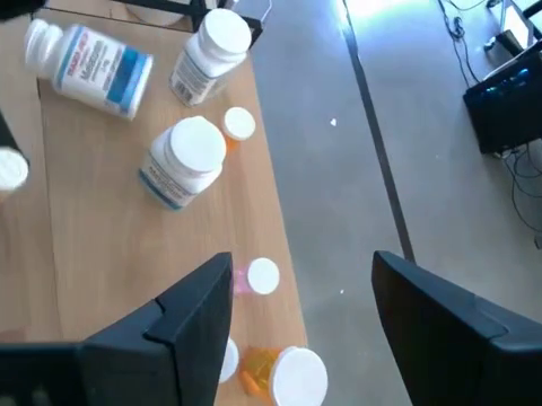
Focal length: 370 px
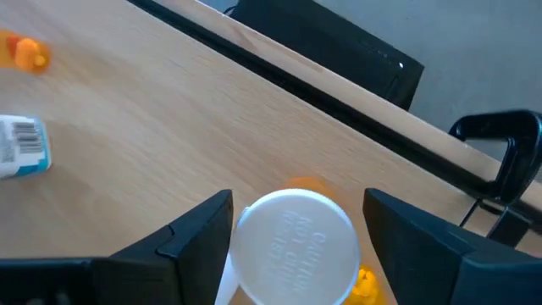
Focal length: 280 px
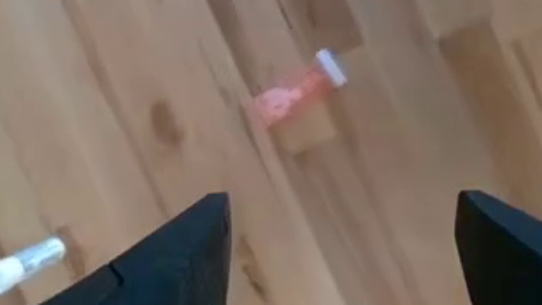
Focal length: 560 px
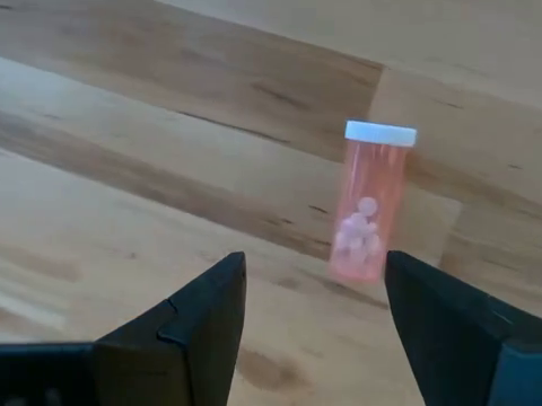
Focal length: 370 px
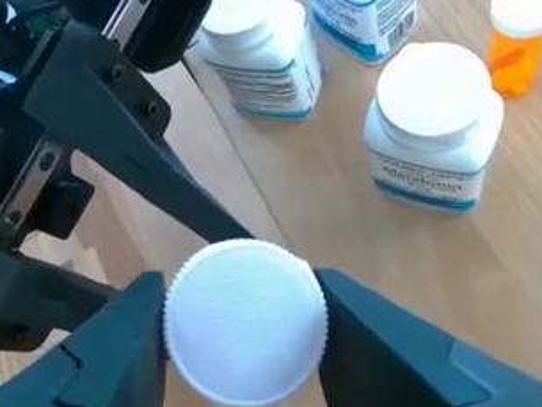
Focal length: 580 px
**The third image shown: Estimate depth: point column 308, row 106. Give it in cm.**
38.7 cm.

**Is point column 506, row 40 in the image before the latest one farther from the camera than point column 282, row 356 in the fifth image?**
Yes.

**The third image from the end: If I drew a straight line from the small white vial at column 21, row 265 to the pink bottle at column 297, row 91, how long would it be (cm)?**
21.3 cm.

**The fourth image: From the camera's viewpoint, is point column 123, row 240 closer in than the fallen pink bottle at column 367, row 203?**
No.

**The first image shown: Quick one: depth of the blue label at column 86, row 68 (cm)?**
25.3 cm.

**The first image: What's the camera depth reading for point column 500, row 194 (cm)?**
241.7 cm.

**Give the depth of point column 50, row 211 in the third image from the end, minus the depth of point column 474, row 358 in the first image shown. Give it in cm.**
36.1 cm.

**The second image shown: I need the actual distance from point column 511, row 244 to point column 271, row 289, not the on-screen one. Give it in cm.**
10.3 cm.

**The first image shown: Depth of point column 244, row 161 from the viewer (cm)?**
35.9 cm.

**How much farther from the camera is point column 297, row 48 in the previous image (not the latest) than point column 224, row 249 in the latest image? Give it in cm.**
6.4 cm.

